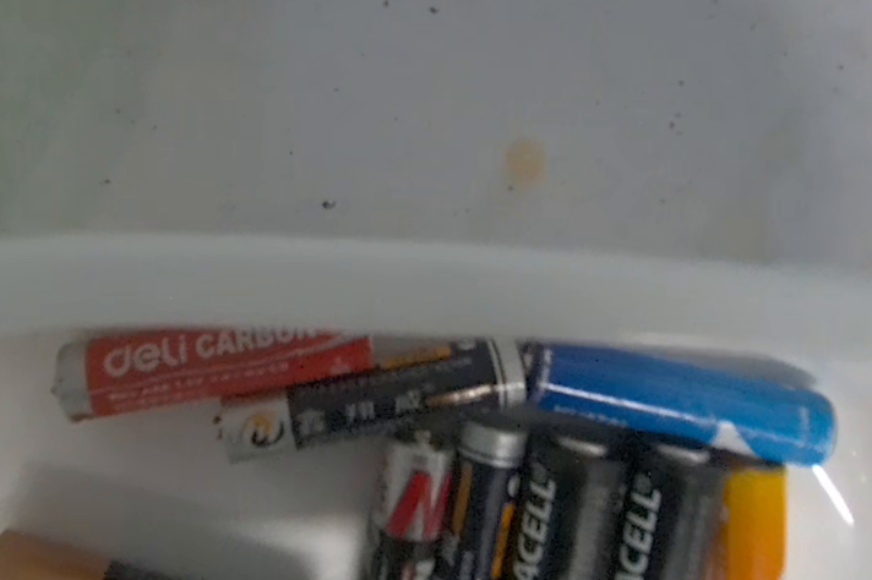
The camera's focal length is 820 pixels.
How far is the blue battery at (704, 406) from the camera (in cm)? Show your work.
Physical size: about 4.2 cm
Opposite edges: (528, 384), (836, 423)
Apparent size = sqrt((836 - 528)^2 + (423 - 384)^2) = 310 px
Depth = focal length * physical size / apparent size = 820 * 4.2 / 310 = 11.1 cm
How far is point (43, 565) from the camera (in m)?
0.110
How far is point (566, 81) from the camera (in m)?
0.118
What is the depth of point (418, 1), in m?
0.116
